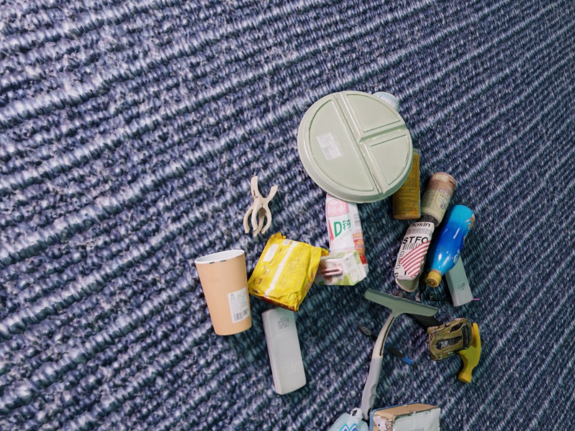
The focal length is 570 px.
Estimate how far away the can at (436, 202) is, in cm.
125.0
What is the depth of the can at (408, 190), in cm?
119.3
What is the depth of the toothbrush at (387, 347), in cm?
115.2
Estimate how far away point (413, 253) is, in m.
1.150
